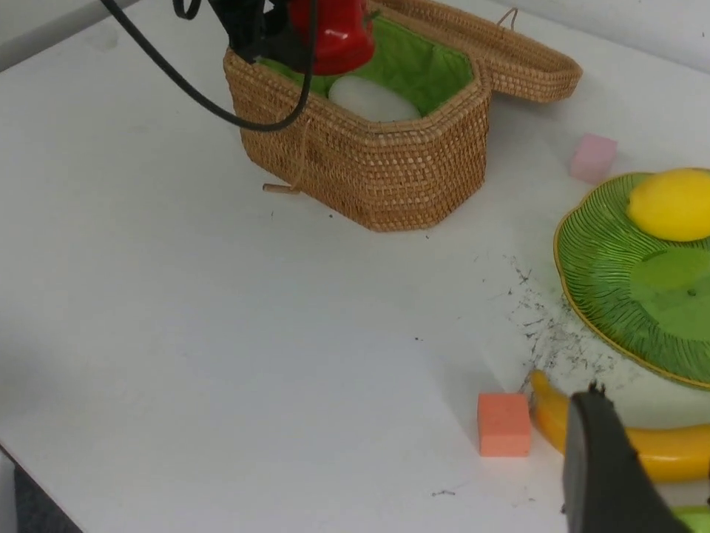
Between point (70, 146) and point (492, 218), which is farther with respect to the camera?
point (70, 146)

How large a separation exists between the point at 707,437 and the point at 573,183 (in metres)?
0.31

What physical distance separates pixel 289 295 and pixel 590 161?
332 millimetres

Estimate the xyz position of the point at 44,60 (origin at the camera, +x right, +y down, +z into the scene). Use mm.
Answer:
(-423, -282, 961)

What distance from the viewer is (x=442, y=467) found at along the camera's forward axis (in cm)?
49.9

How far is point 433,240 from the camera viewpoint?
2.158ft

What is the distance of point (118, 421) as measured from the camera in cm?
56.1

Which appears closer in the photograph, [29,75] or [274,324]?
[274,324]

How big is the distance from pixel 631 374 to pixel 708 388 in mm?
66

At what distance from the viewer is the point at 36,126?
2.793 ft

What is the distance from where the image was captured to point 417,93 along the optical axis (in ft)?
2.35

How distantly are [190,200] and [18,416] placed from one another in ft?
0.88

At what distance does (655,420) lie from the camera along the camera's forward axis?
1.653ft

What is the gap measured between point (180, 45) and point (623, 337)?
2.312 feet

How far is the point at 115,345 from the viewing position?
2.011 ft

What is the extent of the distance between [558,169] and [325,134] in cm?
26.6

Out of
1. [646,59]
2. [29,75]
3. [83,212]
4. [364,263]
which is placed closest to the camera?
[364,263]

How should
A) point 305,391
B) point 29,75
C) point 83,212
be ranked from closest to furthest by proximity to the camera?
point 305,391 → point 83,212 → point 29,75

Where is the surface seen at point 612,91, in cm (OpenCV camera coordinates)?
(30.8, -21.0, 79.3)

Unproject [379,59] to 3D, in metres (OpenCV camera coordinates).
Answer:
(0.027, -0.225, 0.736)

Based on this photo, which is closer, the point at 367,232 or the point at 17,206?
the point at 367,232

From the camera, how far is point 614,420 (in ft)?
0.32

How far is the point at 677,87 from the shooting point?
78.5 cm
